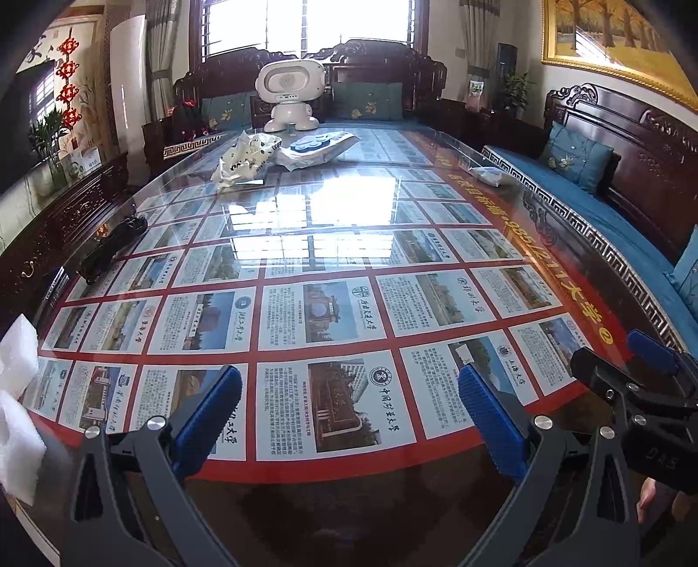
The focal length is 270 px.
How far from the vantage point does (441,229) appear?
12.78 inches

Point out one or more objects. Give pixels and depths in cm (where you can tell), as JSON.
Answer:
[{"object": "low wooden cabinet", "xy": [52, 227]}, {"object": "crumpled white plastic bag", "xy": [247, 158], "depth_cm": 41.3}, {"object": "white robot toy", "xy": [290, 94], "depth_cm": 75.8}, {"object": "glass table", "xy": [349, 209]}]

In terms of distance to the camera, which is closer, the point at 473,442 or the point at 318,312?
the point at 473,442

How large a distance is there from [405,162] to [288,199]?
315mm

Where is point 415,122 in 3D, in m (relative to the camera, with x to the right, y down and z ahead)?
(0.476, -1.240, 1.658)

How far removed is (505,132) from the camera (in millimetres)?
1203

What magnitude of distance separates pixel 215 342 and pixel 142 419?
0.289 feet

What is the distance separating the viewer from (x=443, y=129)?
1.397m

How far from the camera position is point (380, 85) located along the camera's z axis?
5.025 ft

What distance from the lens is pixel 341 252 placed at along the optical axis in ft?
0.911

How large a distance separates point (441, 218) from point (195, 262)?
31.9cm

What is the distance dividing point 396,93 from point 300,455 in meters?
2.147

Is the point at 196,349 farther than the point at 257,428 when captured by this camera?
Yes

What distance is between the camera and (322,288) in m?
0.237

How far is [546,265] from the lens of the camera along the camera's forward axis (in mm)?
280

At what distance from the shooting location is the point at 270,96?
76.1 cm

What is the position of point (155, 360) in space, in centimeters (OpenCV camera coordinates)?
(-15.8, 5.6, 17.0)
